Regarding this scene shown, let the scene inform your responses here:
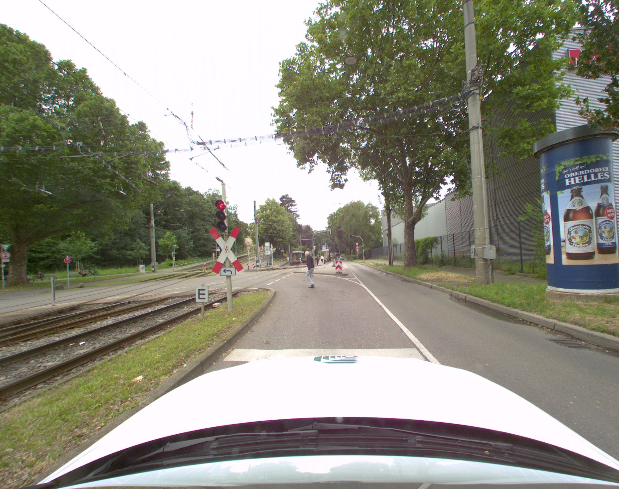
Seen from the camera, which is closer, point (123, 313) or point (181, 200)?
point (123, 313)

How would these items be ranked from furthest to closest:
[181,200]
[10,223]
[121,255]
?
1. [181,200]
2. [121,255]
3. [10,223]

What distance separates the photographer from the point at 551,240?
6.51 m

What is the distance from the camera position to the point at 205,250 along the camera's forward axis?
75.3 metres

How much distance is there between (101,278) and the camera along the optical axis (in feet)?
114

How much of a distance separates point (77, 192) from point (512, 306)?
35200 millimetres

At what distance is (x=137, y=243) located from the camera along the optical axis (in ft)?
190

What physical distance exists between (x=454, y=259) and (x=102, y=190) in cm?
2968

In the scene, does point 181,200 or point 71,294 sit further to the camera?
point 181,200

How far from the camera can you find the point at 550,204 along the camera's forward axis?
6.45 m

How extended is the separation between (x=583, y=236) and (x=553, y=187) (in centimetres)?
137

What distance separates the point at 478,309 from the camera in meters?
7.43

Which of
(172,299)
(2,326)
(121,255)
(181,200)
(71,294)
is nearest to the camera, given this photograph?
(2,326)

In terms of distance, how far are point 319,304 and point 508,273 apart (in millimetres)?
10724

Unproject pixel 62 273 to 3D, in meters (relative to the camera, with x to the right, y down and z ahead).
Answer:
(-34.61, 4.12, 41.26)

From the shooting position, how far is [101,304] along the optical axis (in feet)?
41.2

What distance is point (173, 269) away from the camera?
44.5 meters

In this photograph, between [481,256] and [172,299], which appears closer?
[481,256]

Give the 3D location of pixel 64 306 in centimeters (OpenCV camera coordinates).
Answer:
(-1021, 260, 1220)

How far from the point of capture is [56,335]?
7619mm

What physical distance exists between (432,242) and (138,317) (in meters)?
22.9

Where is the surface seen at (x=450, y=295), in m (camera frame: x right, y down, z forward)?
(5.36, 1.90, 9.70)

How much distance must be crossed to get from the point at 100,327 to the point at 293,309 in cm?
483
